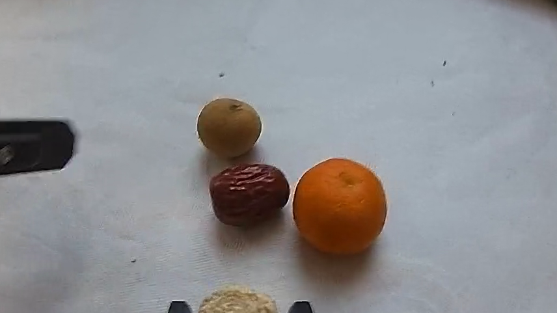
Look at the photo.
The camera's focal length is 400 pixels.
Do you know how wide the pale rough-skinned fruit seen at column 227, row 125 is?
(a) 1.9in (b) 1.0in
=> (b)
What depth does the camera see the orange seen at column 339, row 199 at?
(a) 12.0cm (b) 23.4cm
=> (a)
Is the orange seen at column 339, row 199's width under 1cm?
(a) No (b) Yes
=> (a)
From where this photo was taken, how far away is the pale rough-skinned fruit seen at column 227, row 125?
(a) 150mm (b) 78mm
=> (a)
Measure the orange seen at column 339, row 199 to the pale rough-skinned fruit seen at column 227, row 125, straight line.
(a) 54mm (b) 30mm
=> (a)
